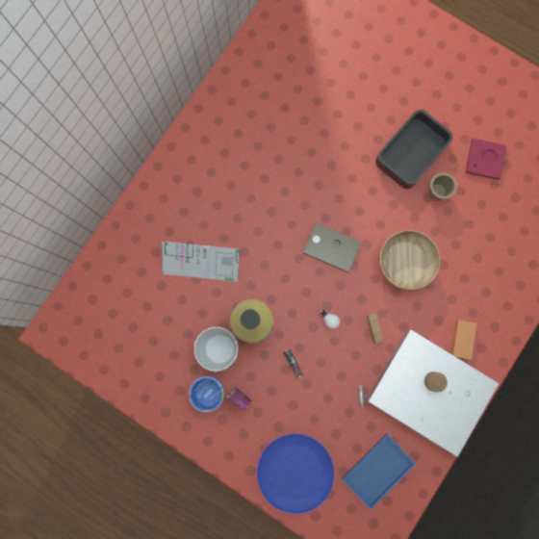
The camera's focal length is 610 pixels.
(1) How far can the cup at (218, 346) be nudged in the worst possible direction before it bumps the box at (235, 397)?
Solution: ~0.03 m
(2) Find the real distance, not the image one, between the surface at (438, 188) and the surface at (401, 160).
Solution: ~0.08 m
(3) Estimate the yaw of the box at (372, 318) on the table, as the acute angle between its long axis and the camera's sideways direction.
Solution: ~76 deg
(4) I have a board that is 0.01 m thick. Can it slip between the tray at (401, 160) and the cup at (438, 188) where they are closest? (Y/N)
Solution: Y
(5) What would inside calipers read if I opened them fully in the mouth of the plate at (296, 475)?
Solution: ~0.13 m
